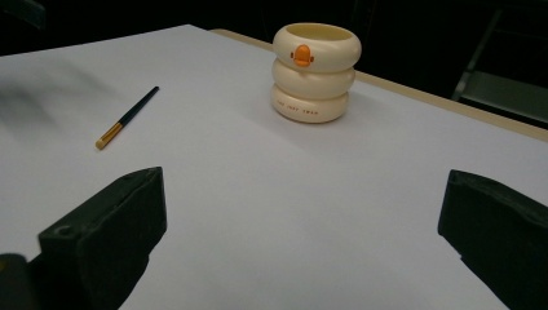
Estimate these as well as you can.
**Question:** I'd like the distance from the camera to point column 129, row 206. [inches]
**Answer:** 2.6 inches

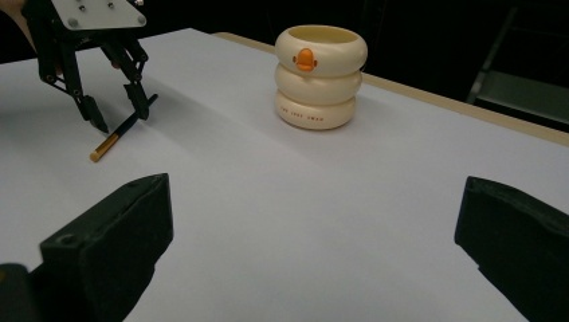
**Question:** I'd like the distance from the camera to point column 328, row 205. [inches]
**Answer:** 9.9 inches

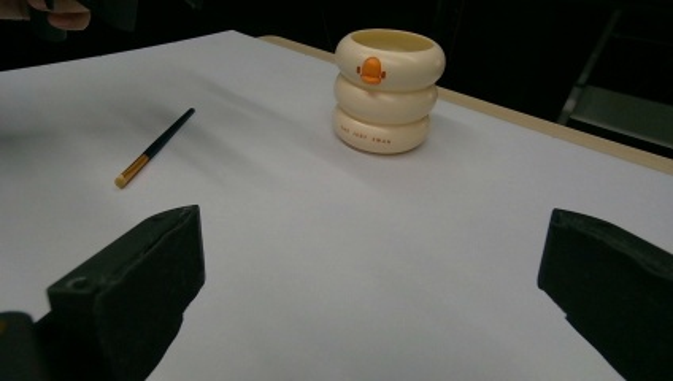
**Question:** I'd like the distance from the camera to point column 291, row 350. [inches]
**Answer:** 7.3 inches

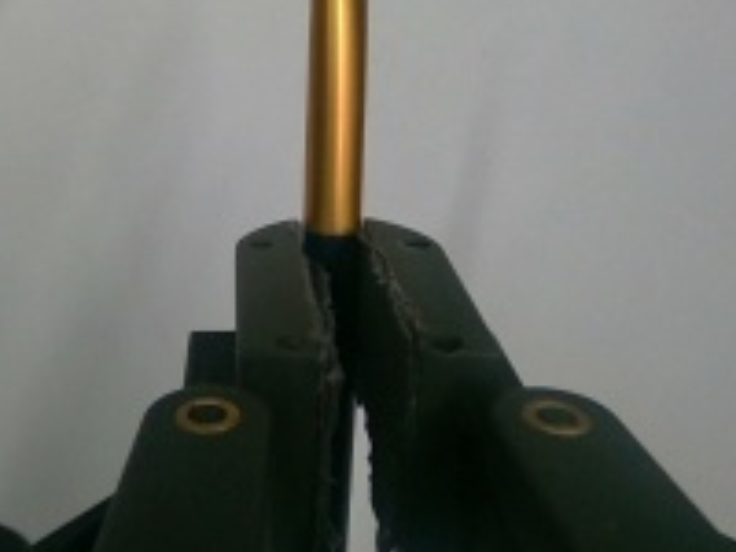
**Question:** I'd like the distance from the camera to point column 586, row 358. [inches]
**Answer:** 7.7 inches

